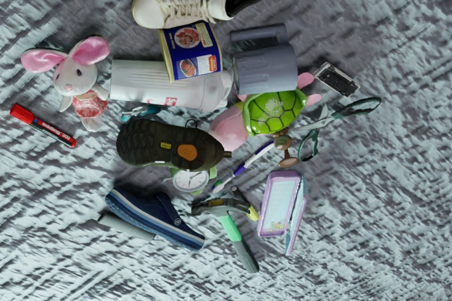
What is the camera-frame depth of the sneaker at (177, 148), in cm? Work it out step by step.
Edge pixels: (115, 141), (225, 151)
Physical size parallel to the image plane ≈ 21.5 cm
Size in the image = √((225 − 115)² + (151 − 141)²) = 110 px
Focal length ≈ 600 px
Depth = focal length × physical size / size in the image = 600 × 21.5 / 110 = 117.3 cm
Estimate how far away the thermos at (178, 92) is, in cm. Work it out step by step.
Edge pixels: (110, 76), (229, 92)
Physical size parallel to the image plane ≈ 22.2 cm
Size in the image = √((229 − 110)² + (92 − 76)²) = 120 px
Depth = focal length × physical size / size in the image = 600 × 22.2 / 120 = 111.0 cm
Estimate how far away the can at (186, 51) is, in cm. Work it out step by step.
Edge pixels: (163, 57), (220, 45)
Physical size parallel to the image plane ≈ 10.1 cm
Size in the image = √((220 − 163)² + (57 − 45)²) = 58 px
Depth = focal length × physical size / size in the image = 600 × 10.1 / 58 = 104.5 cm
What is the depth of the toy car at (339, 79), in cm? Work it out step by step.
Edge pixels: (318, 67), (355, 91)
Physical size parallel to the image plane ≈ 8.6 cm
Size in the image = √((355 − 318)² + (91 − 67)²) = 44 px
Depth = focal length × physical size / size in the image = 600 × 8.6 / 44 = 117.3 cm
